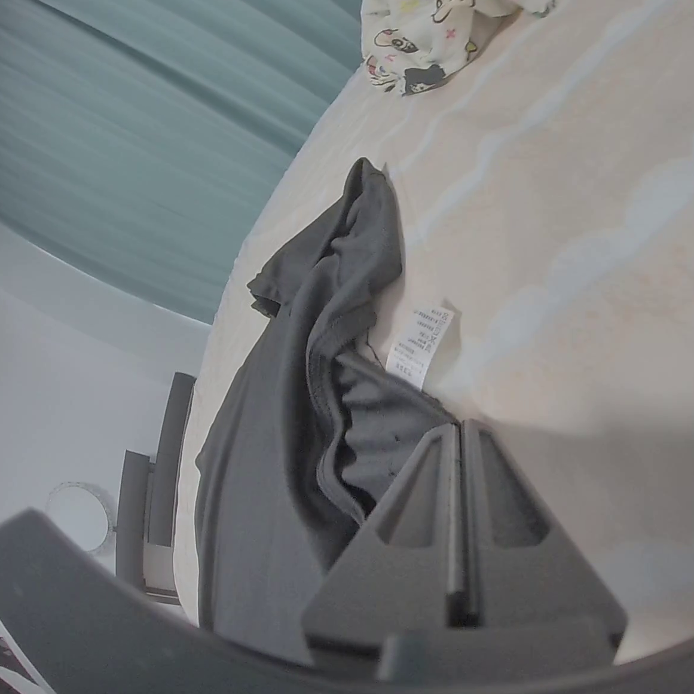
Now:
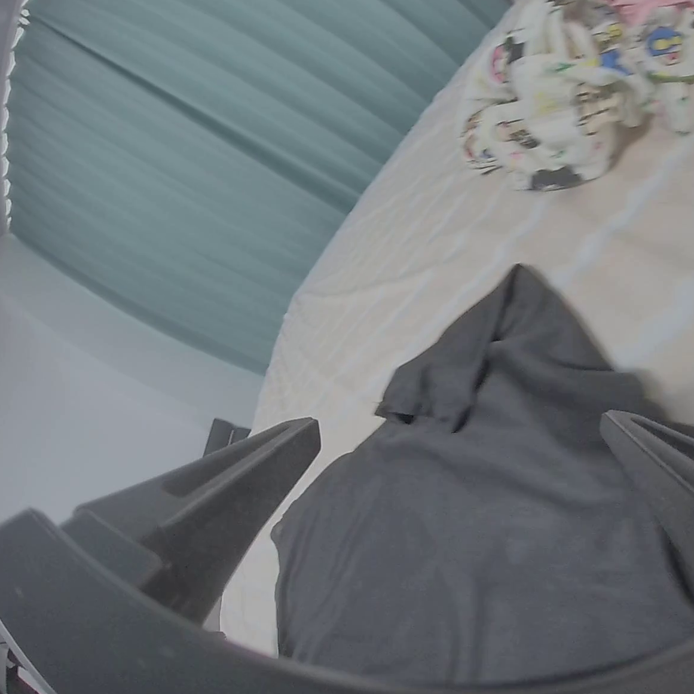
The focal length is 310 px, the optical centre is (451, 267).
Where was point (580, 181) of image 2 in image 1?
[445, 76]
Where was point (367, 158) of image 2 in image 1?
[321, 100]
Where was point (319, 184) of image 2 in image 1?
[272, 127]
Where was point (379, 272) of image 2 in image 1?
[298, 199]
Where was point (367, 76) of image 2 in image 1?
[322, 16]
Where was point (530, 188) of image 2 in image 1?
[405, 92]
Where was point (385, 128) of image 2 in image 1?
[339, 69]
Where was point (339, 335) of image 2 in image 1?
[262, 263]
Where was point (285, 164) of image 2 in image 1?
[237, 107]
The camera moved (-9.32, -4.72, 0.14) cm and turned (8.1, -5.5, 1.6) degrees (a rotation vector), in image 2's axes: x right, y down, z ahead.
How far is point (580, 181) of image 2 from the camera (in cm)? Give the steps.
Match in image 1: (445, 76)
Lens distortion: too large to triangulate
Depth ≈ 23.9 cm
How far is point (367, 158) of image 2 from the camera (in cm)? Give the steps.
Match in image 1: (321, 100)
Lens distortion: too large to triangulate
Depth ≈ 142.5 cm
